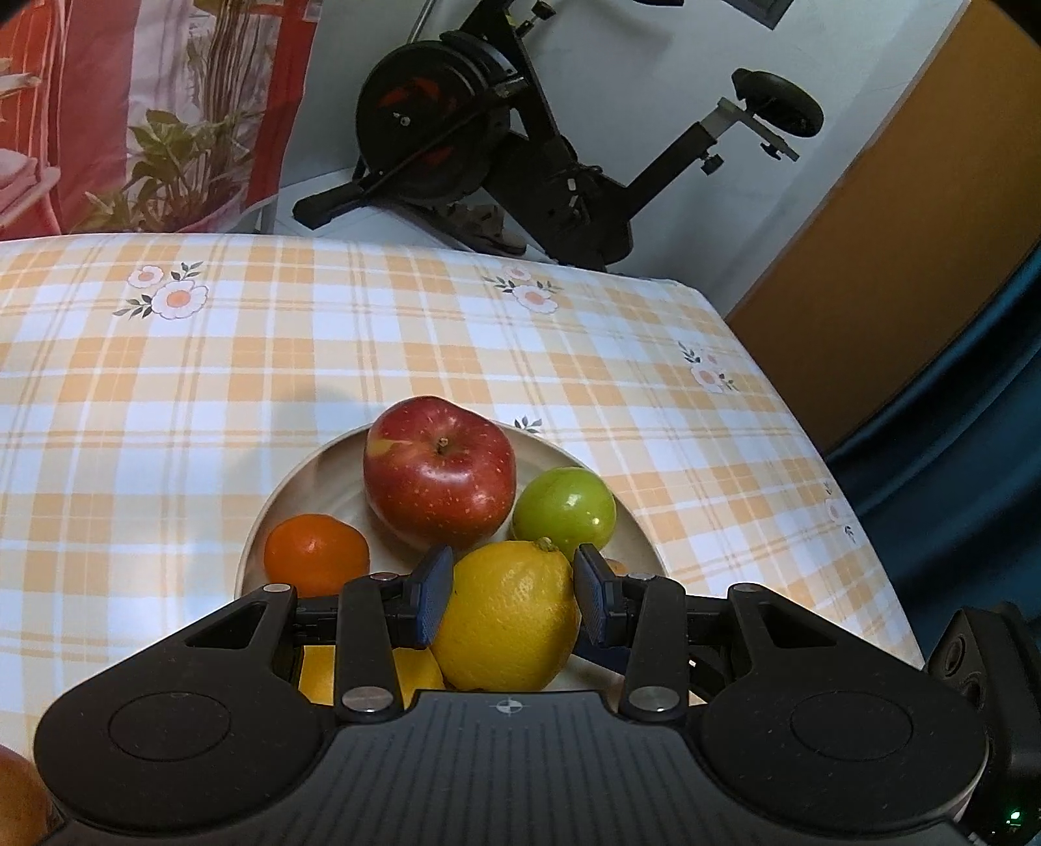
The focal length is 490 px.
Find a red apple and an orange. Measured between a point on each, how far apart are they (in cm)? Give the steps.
Red apple: pixel (440, 479), depth ≈ 17.7 cm
Orange: pixel (316, 554), depth ≈ 16.2 cm
Difference across the image ≈ 5.2 cm
Depth difference = 17.7 - 16.2 = 1.5 cm
Total distance = √(difference across the image² + depth difference²) = √(5.2² + 1.5²) = 5.4 cm
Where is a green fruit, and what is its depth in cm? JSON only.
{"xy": [565, 515], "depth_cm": 21.0}
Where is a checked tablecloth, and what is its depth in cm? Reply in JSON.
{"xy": [196, 404], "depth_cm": 21.1}
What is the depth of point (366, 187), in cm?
121.0
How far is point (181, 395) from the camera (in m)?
0.210
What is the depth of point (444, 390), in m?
0.284
